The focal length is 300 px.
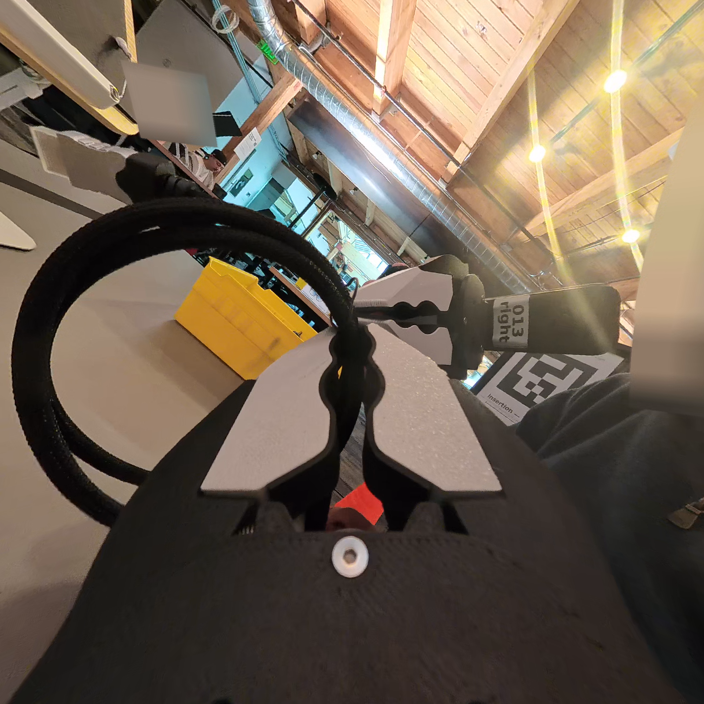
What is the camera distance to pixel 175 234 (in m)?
0.09

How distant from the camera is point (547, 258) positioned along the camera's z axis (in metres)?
3.87

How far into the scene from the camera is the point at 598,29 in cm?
203.8

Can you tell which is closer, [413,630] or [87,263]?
[413,630]

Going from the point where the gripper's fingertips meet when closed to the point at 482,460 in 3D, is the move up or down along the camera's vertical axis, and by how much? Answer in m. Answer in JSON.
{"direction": "down", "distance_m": 0.036}

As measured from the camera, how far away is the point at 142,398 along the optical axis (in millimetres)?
257

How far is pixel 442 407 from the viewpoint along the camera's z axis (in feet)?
0.27

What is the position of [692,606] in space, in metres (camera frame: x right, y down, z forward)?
(0.202, 0.151, 0.175)

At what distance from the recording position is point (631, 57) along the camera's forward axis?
2.04m

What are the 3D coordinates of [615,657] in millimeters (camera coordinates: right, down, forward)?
(37, 43, 42)

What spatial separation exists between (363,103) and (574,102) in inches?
104.40

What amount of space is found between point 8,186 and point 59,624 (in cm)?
52.5

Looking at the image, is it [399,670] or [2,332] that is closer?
[399,670]

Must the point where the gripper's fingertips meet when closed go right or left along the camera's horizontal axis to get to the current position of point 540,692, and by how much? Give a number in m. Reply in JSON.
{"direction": "right", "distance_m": 0.023}

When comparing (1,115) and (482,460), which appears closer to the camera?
(482,460)

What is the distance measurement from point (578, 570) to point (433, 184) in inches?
174.31

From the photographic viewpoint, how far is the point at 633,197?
268.0cm

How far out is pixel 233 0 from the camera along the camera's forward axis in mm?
3924

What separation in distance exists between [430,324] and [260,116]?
16.680 feet

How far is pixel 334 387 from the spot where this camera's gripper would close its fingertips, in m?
0.04

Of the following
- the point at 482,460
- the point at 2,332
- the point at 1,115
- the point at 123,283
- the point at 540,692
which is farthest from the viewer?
the point at 1,115

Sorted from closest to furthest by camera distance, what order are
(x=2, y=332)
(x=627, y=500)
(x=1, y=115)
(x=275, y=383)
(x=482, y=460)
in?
(x=482, y=460), (x=275, y=383), (x=2, y=332), (x=627, y=500), (x=1, y=115)

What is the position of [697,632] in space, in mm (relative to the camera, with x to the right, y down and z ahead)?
(197, 160, 168)

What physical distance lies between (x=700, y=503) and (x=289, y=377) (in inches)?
11.83

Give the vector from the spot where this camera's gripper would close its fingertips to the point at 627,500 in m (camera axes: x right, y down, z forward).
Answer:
(0.217, 0.128, 0.090)

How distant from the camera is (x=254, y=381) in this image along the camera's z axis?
9.3cm

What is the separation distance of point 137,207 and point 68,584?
0.547 ft
